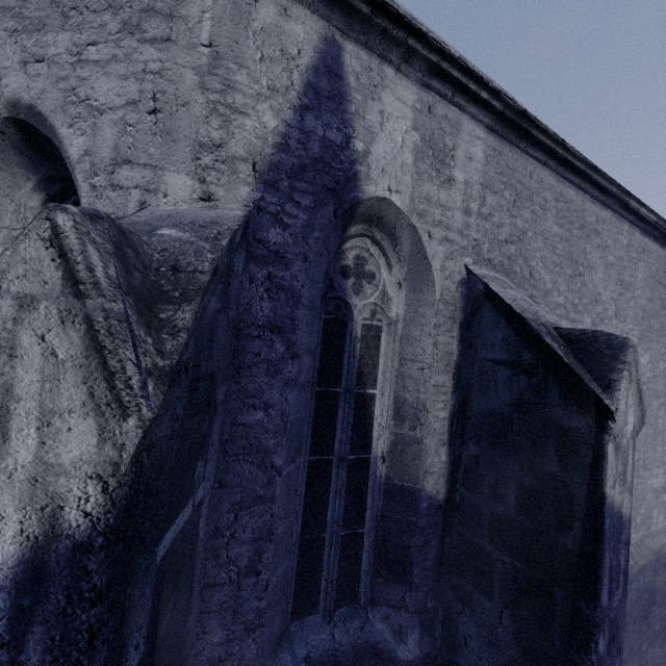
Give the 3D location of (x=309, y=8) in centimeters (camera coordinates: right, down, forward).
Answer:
(-17, -234, 241)

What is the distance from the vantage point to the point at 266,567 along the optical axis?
7.53 feet

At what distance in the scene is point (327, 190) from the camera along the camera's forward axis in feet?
8.21

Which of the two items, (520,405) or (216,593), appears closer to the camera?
(216,593)

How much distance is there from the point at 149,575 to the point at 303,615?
86.2 inches

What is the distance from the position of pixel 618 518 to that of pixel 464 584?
138 cm

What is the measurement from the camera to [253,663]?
7.39ft

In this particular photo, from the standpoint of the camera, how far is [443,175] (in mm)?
3121

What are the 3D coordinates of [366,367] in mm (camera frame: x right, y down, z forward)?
(307, 317, 3025)

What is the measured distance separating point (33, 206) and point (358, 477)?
347 cm

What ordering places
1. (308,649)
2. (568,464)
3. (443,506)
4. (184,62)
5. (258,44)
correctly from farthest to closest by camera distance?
(443,506) → (308,649) → (568,464) → (258,44) → (184,62)

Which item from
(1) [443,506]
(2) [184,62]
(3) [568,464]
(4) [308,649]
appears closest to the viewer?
(2) [184,62]

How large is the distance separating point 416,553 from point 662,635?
661 cm

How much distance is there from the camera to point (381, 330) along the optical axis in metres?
3.10

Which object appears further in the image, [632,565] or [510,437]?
[632,565]

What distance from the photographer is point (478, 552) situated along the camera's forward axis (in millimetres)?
2881

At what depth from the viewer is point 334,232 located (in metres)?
2.64

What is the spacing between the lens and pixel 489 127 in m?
3.42

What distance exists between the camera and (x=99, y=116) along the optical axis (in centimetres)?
209

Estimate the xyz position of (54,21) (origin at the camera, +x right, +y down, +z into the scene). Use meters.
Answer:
(-1.83, -2.05, 2.19)

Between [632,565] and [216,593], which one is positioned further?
[632,565]

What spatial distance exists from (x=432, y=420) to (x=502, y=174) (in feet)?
8.87

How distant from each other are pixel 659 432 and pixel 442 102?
670 cm
